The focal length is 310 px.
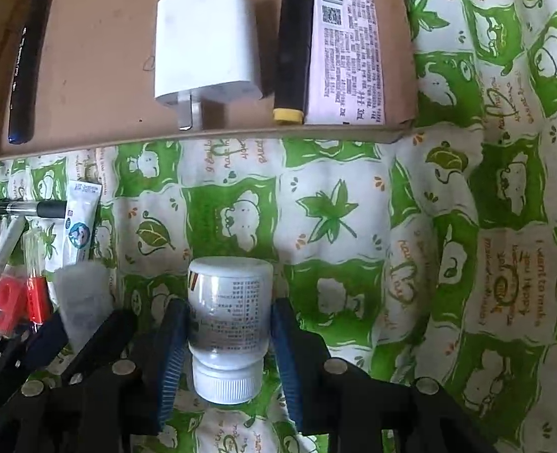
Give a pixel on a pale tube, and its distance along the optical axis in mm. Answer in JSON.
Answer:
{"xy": [346, 37], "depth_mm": 121}

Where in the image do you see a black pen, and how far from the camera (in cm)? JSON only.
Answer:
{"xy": [292, 17], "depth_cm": 12.1}

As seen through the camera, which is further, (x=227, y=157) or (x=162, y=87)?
(x=227, y=157)

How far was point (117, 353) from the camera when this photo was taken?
4.88 inches

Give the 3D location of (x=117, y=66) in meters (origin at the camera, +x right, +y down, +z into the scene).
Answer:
(-0.092, -0.096, 0.148)

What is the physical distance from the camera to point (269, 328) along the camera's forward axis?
0.116m

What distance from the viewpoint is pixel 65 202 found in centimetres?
16.5

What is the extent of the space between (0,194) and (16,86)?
99mm

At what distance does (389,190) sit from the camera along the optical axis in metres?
0.127

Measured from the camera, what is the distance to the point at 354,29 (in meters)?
0.120

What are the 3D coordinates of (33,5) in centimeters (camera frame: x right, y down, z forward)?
(-19.7, -19.2, 14.9)

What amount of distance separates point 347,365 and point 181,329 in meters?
0.059

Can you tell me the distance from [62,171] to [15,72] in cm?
9.8

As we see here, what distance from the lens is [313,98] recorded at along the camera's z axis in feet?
0.415

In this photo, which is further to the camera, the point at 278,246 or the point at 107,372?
the point at 278,246

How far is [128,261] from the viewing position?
5.99 inches

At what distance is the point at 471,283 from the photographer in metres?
0.094

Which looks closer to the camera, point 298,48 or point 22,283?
point 298,48

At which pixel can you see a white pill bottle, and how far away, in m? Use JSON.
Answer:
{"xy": [230, 284], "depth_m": 0.105}

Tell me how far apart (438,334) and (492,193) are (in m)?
0.062
